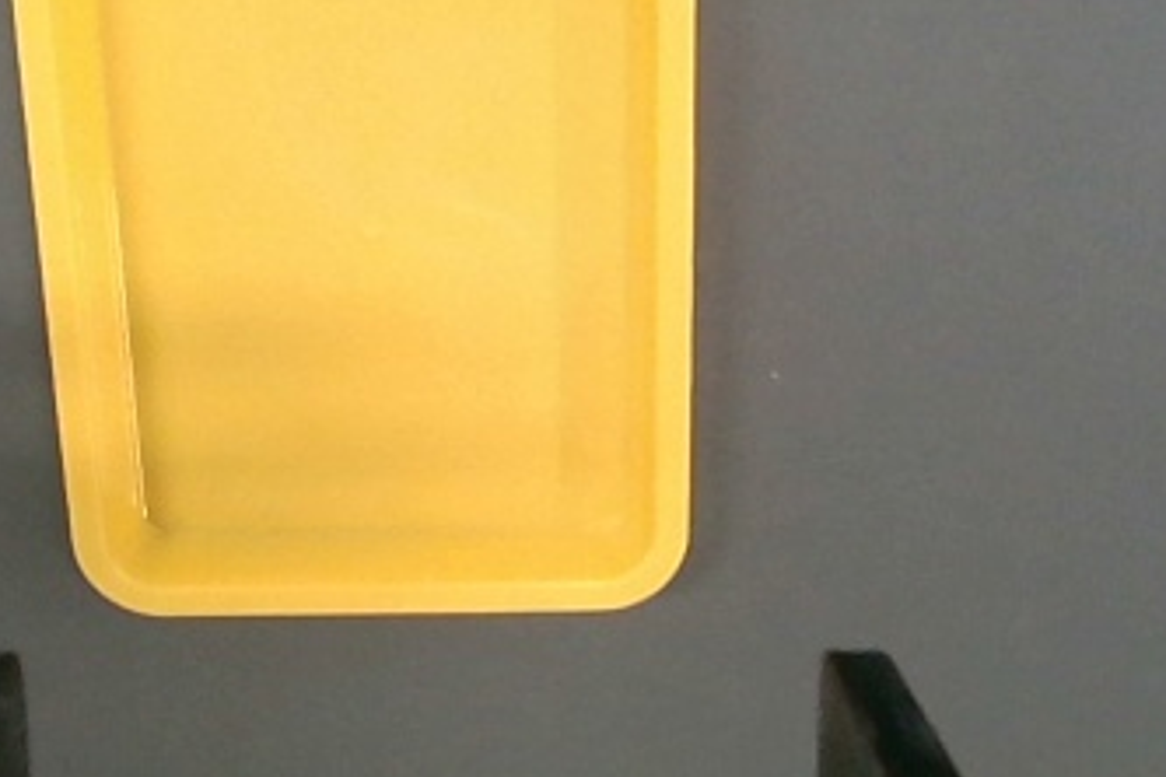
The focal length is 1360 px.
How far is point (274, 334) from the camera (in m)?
0.588
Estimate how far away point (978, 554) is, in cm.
60.7
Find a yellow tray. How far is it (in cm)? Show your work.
Position in the image: (362, 61)
Opposite edges: (40, 218), (691, 210)
Size in the image = sqrt((691 - 40)**2 + (218 - 210)**2) = 651 px
Actual size ~ 26.3 cm
Distance = focal length * actual size / size in the image = 1360 * 26.3 / 651 = 54.9 cm
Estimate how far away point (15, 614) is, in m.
0.626
